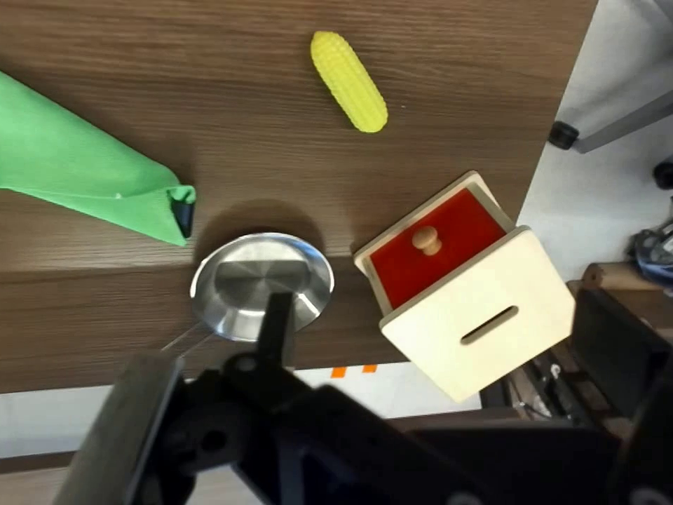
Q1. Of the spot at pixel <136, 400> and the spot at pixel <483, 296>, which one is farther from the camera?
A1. spot at pixel <483, 296>

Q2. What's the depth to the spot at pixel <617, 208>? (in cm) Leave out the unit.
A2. 162.7

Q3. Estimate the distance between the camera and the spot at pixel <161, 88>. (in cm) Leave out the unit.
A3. 41.2

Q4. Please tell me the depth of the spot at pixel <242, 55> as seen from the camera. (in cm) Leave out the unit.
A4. 40.7

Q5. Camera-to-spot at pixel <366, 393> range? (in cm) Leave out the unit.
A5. 193.2

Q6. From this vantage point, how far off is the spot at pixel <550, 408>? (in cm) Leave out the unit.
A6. 148.9

